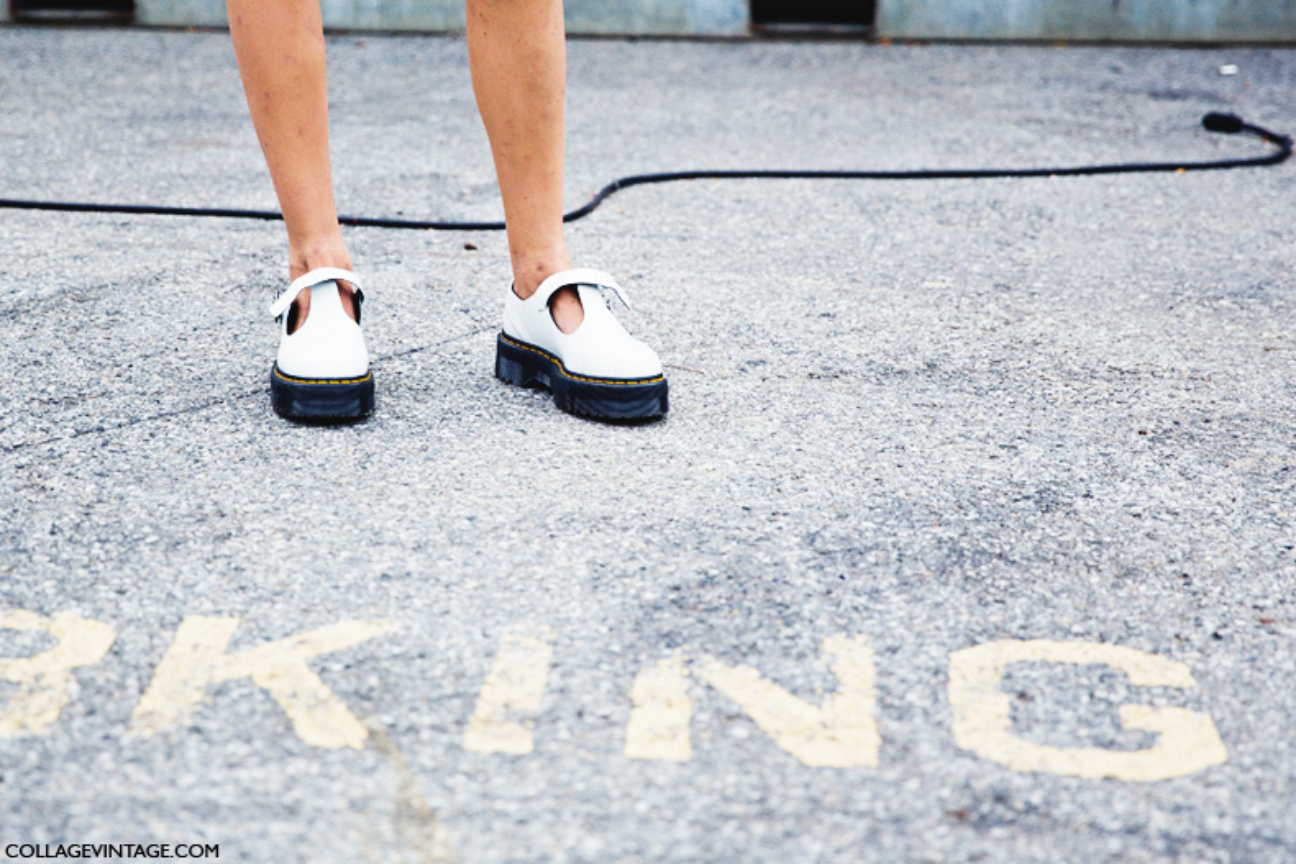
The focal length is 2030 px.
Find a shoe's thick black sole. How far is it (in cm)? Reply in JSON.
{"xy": [579, 387], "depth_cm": 209.7}
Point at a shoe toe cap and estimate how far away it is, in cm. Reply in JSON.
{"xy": [324, 358], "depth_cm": 204.6}
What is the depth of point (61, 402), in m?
2.10
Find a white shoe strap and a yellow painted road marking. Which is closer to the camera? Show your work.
White shoe strap: pixel (578, 281), depth ~ 213.2 cm
Yellow painted road marking: pixel (1019, 754), depth ~ 158.3 cm
Comparison: 158.3 < 213.2
Closer to the camera: yellow painted road marking
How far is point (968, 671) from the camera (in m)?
1.67
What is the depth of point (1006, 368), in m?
2.29
